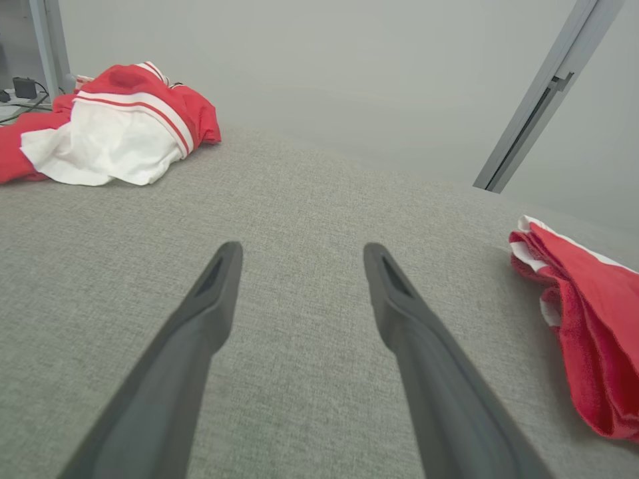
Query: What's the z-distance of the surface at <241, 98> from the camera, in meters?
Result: 0.685
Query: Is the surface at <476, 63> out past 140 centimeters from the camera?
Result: no
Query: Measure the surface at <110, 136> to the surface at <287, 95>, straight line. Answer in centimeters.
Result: 46.4
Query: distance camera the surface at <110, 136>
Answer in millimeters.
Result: 268
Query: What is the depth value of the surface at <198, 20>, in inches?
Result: 23.9
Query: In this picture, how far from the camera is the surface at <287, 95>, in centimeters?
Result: 66.5
